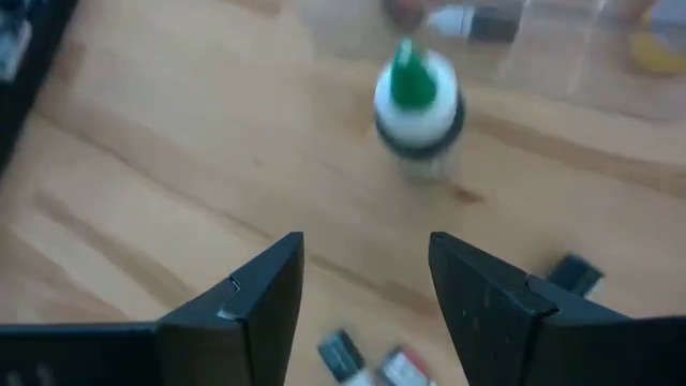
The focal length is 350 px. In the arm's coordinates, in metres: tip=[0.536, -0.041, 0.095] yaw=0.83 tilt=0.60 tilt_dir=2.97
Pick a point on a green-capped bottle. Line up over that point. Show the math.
Green-capped bottle: at (417, 107)
Spot straight below the gripper: (419, 248)
Error right in the picture ~ 0.014 m
Error up in the picture ~ 0.047 m
Picture right, in the arm's axes = (cos(yaw), sin(yaw)) = (cos(0.83), sin(0.83)) = (0.675, 0.738)
Picture up, in the arm's axes = (-sin(yaw), cos(yaw)) = (-0.738, 0.675)
Move = error right * picture right + error up * picture up = 0.014 * (0.675, 0.738) + 0.047 * (-0.738, 0.675) = (-0.025, 0.042) m
Goal = tip + move = (0.536, -0.041) + (-0.025, 0.042) = (0.511, 0.001) m
Length of the move = sqrt((-0.025)**2 + 0.042**2) = 0.049 m
Lined up before moving (within 0.02 m)? 0.049 >= 0.02, so no
